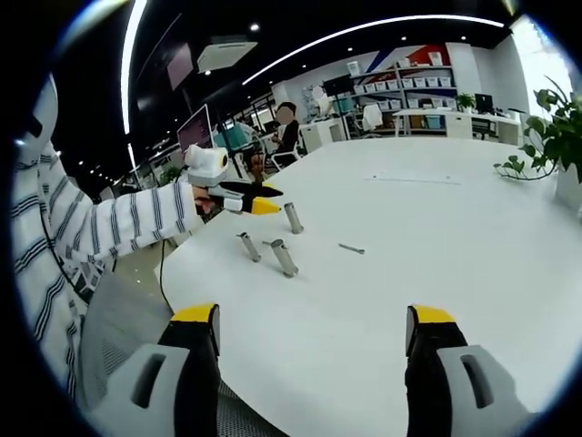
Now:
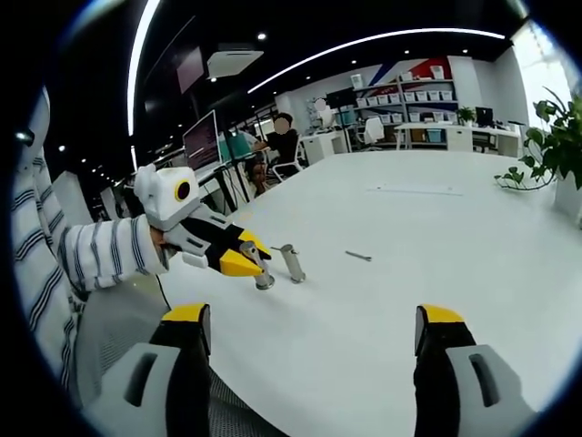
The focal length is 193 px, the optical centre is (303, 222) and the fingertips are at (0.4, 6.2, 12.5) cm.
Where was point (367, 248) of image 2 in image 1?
[361, 239]
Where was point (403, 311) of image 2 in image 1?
[395, 308]
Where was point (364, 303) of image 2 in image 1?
[355, 298]
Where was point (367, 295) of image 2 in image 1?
[359, 290]
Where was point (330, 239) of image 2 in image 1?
[325, 230]
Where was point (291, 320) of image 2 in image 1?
[284, 315]
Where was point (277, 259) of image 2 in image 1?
[269, 253]
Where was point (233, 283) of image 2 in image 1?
[228, 278]
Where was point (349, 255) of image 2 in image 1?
[342, 248]
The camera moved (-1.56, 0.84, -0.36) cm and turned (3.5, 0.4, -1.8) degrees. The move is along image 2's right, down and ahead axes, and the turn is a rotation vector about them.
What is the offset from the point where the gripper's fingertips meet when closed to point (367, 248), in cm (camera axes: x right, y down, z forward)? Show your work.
Same point in image 1: (361, 239)
Lens distortion: small
Without the rotation = (361, 239) rotated by (-3.5, -0.4, 1.8) degrees = (359, 253)
Parallax in x = 359 - 367 = -8 px, too small to triangulate
Depth: about 32.5 cm
Right of the camera: about 11.4 cm
Down from the camera: about 4.5 cm
From the fingertips = (right, down, depth) - fingertips = (11.4, 4.5, 32.5) - (0.4, 6.2, 12.5) = (11.0, -1.7, 20.0) cm
Between the fingers? no
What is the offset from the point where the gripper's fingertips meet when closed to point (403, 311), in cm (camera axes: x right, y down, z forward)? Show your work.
Same point in image 1: (395, 308)
Lens distortion: too large to triangulate
Depth: about 19.6 cm
Right of the camera: about 12.3 cm
Down from the camera: about 11.0 cm
From the fingertips = (right, down, depth) - fingertips = (12.3, 11.0, 19.6) - (0.4, 6.2, 12.5) = (11.9, 4.8, 7.1) cm
Between the fingers? no
